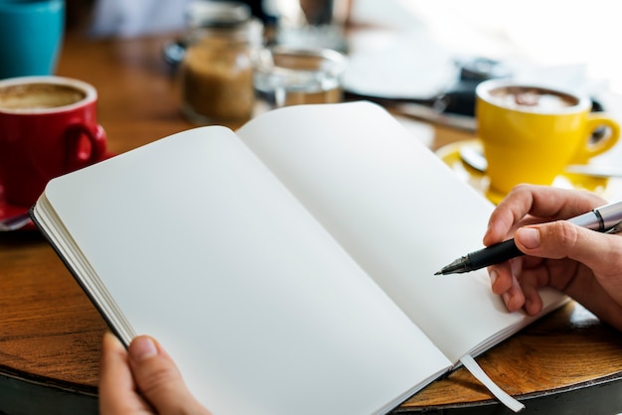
Question: Figure out whether the yellow coffee cup near [536, 132] or the blank white page near [388, 212] is nearer the camera. Answer in JSON.
Answer: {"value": "blank white page"}

Question: Need depth of point [299, 207] from the camera. Measure in millimeters. Roughly is fine. Answer in JSON.
Answer: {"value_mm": 614}

Question: How far is the yellow coffee cup near [536, 132] to the blank white page near [388, 212]? Measure in millimeters. Roughly is fine. Answer in JSON.
Answer: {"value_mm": 176}

Question: Estimate the extra distance from the camera to point [7, 260] compared with point [221, 329]. Measure in millimeters. Roughly is fine. Answer in JSON.
Answer: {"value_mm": 101}

